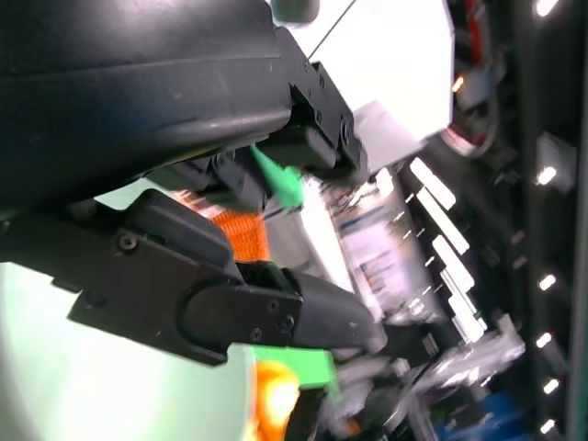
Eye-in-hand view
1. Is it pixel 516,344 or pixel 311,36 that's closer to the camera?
Pixel 311,36, by the look of it.
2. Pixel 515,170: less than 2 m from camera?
Nope.
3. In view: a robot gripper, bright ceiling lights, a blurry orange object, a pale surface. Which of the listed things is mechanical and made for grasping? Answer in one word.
Gripper
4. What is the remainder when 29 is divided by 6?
The remainder is 5, because 6 times 4 is 24.
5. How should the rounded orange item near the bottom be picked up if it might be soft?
Gently, with a light grip
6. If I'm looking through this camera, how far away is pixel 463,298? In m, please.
Maybe 5.44 m.
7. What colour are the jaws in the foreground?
Black
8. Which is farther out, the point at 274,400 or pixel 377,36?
That's pixel 377,36.
